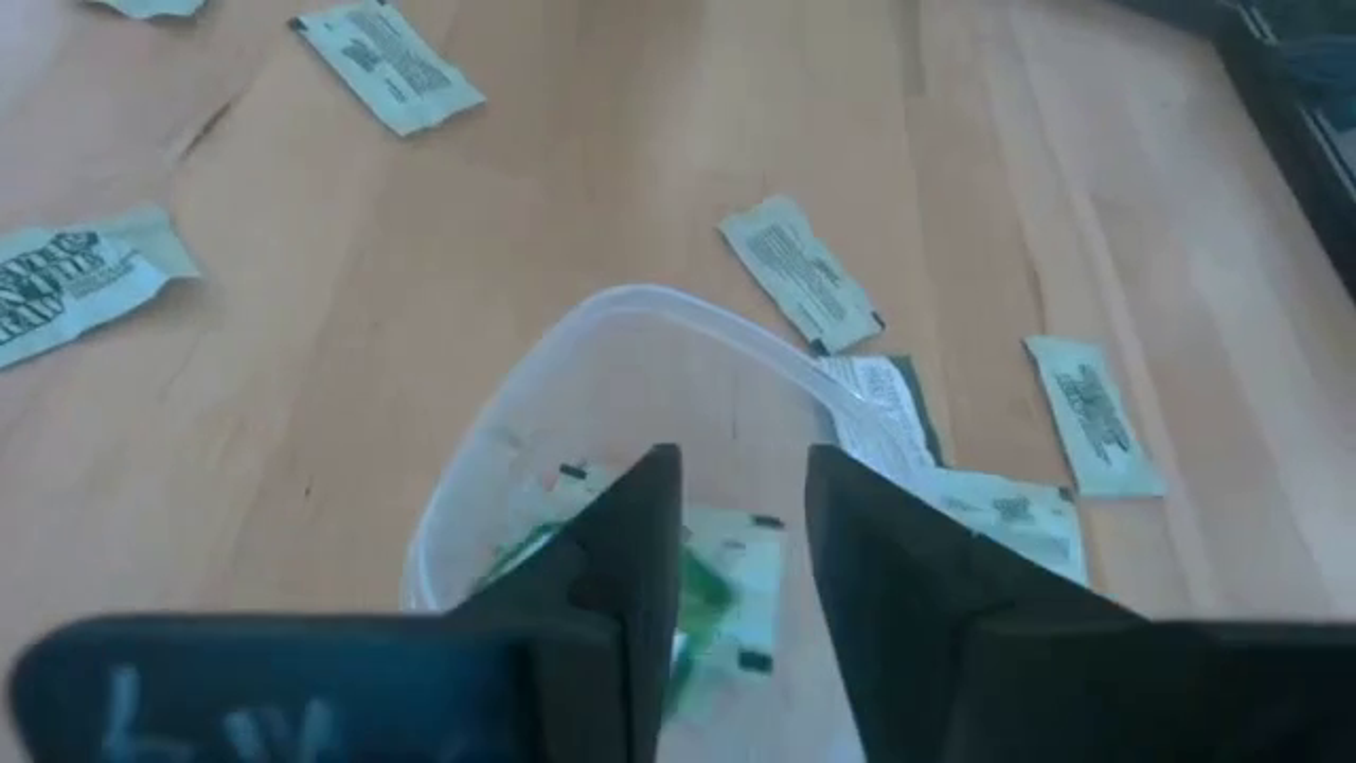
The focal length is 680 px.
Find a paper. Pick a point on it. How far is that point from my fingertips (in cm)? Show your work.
Where the fingertips would meet: pixel (743, 496), depth ~ 10.9 cm
Paper: pixel (797, 272), depth ~ 23.3 cm
Ahead = object depth - fingertip depth = 23.3 - 10.9 = 12.4 cm
Right of the fingertips ~ 3.1 cm
Down from the fingertips ~ -5.5 cm
Straight-line distance = sqrt(ahead**2 + right**2 + down**2) = sqrt(12.4**2 + 3.1**2 + (-5.5)**2) = 13.9 cm
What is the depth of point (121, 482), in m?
0.147
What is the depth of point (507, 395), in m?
0.182
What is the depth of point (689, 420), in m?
0.194
